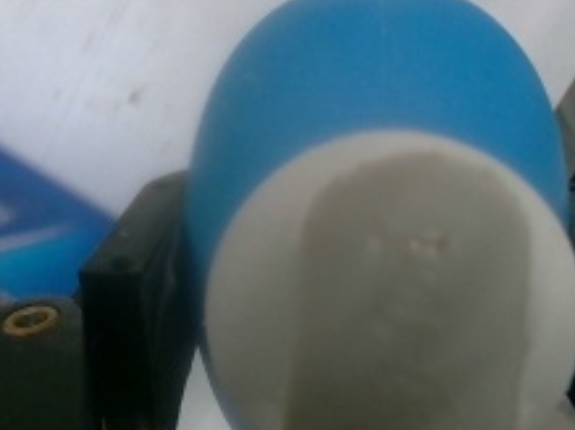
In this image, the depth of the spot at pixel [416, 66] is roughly 7.5 centimeters.
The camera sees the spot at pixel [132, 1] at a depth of 39.7 centimeters.
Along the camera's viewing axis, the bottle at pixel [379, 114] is 6.9 centimeters out.
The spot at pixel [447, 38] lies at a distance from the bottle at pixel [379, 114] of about 2.1 centimeters.
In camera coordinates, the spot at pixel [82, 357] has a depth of 6.8 centimeters.
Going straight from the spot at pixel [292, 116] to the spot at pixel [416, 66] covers 1.8 centimeters.
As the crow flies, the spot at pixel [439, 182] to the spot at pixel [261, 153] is 2.3 centimeters.
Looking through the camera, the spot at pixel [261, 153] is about 7.2 centimeters away.
